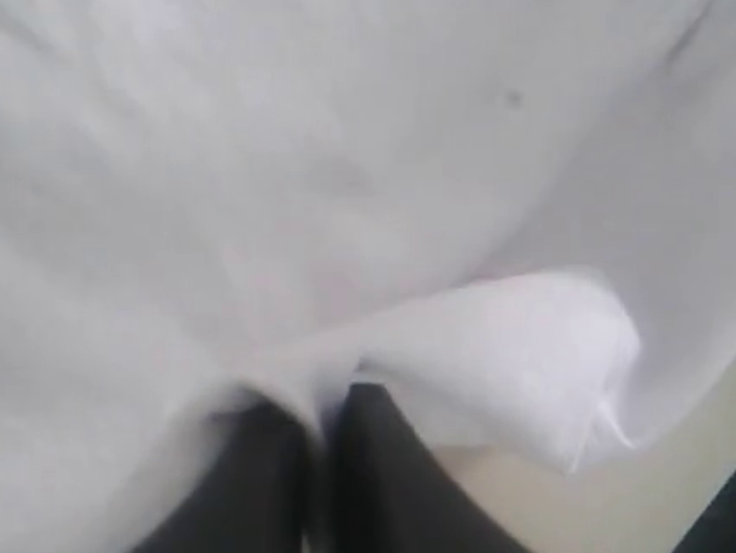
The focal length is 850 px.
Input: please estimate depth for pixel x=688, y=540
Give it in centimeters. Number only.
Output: 37.0
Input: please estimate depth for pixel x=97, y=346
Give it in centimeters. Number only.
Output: 18.7
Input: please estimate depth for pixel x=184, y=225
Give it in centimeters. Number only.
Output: 19.6
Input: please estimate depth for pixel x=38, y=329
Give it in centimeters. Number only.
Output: 17.8
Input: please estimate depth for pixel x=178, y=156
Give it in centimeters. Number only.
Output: 19.1
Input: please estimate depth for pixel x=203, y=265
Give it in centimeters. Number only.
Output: 20.1
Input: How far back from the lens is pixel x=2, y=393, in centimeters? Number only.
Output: 17.7
